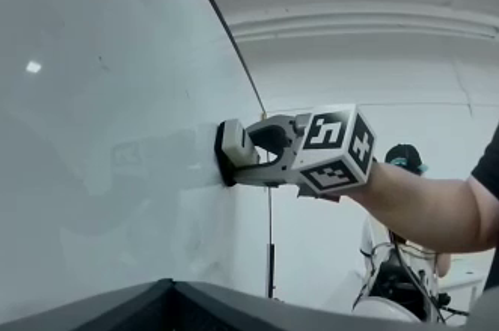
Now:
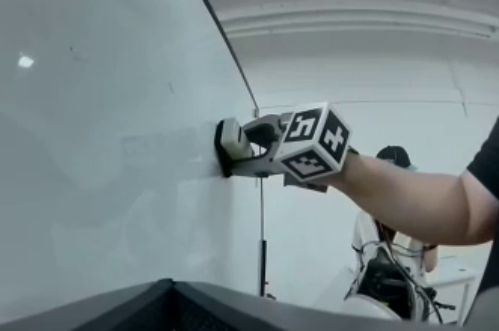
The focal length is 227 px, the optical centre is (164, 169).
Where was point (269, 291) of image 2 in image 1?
[276, 294]
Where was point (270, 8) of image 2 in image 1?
[277, 11]
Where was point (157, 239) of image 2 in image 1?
[164, 244]
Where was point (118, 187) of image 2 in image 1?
[126, 192]
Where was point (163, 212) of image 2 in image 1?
[170, 217]
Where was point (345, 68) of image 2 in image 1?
[353, 72]
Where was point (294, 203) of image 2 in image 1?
[301, 208]
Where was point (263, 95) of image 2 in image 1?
[271, 98]
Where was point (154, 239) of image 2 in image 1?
[161, 244]
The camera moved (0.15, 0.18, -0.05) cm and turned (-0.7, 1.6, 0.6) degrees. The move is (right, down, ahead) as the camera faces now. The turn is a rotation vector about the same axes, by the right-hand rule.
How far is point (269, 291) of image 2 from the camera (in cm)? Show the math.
Match in image 1: (276, 294)
Lens distortion: too large to triangulate
Depth by eye ~ 185.0 cm
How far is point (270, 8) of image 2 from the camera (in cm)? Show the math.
Match in image 1: (277, 11)
Lens distortion: too large to triangulate
Depth by eye ~ 170.5 cm
